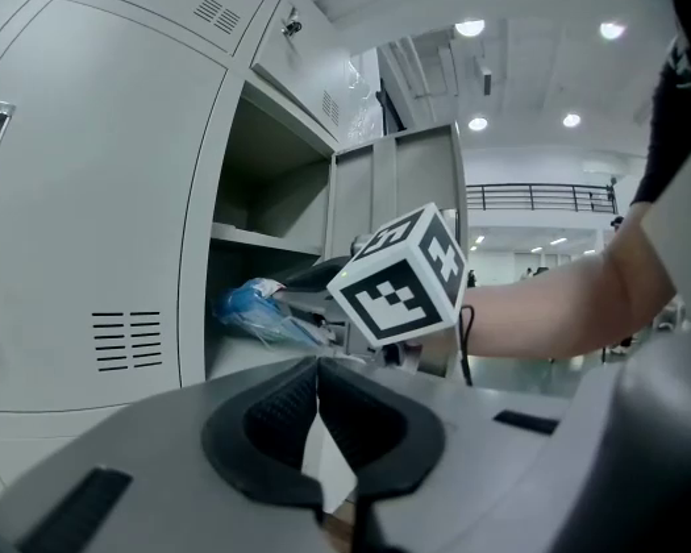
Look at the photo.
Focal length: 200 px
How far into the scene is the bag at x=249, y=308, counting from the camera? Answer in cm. 24.1 cm.
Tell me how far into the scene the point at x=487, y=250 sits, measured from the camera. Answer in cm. 527.1 cm.
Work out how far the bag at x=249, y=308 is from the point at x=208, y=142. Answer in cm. 21.4 cm.
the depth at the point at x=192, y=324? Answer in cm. 18.2 cm.
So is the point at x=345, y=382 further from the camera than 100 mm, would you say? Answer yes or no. No.
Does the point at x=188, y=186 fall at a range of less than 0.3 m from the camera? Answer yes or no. Yes.
